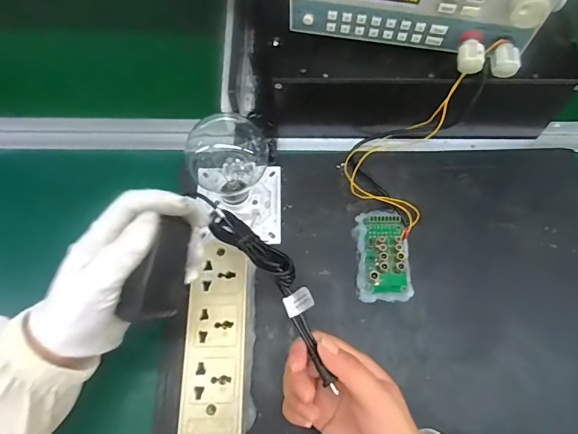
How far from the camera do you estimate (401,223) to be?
1.442 feet

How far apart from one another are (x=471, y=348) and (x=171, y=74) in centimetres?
94.3

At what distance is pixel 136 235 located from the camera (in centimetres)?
29.1

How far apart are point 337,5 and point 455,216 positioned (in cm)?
24.0

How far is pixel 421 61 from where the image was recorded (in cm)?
41.0

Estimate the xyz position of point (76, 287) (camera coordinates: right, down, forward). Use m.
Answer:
(-0.137, 0.045, 0.286)

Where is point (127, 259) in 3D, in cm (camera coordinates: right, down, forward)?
(-10.6, 2.7, 28.8)

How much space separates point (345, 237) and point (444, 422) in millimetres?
189

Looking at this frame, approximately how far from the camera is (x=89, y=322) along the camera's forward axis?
0.286 m

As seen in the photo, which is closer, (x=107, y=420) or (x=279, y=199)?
(x=107, y=420)

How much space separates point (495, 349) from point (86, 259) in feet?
1.173

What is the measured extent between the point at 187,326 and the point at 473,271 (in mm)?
279

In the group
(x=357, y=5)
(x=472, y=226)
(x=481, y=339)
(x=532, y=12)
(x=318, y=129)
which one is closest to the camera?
(x=532, y=12)

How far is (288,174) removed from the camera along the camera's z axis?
47.0 cm

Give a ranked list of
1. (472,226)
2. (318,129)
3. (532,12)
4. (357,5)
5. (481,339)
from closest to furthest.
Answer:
(532,12), (357,5), (481,339), (472,226), (318,129)

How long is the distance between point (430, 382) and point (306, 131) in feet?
0.956

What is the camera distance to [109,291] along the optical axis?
28.8cm

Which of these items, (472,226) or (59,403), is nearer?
(59,403)

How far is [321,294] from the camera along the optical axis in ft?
1.387

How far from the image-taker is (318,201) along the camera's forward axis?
18.12 inches

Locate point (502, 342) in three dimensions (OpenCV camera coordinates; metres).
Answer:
(0.202, 0.118, 0.398)

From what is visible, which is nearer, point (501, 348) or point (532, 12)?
point (532, 12)

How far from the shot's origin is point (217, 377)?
37.2 cm
